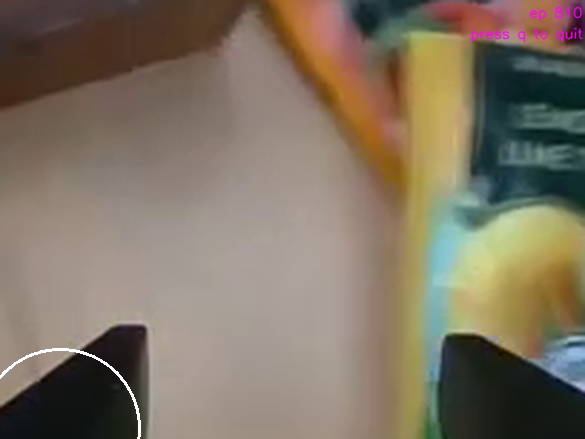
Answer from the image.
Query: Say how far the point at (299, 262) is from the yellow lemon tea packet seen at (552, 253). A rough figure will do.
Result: 43 mm
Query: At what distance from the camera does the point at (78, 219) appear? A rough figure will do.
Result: 150 mm
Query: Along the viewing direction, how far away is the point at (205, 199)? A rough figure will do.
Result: 156 mm
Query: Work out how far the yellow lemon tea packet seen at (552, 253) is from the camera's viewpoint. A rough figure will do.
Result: 161 mm
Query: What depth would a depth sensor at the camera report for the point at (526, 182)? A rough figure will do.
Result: 161 mm
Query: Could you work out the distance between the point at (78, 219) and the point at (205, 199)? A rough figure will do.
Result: 21 mm
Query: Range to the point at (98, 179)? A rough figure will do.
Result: 152 mm
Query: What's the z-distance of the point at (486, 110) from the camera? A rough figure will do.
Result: 161 mm
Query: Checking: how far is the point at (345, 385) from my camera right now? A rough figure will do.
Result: 157 mm
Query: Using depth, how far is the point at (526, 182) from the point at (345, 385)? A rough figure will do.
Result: 46 mm
